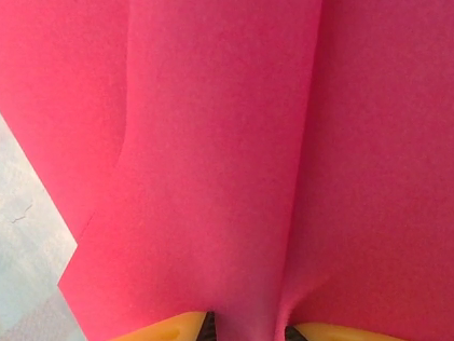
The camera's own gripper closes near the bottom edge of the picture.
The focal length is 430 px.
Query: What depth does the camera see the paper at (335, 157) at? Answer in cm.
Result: 6.3 cm
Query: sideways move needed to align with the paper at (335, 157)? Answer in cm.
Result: 1.1 cm to the right
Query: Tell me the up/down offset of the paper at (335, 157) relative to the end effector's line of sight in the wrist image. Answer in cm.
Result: 4.7 cm up
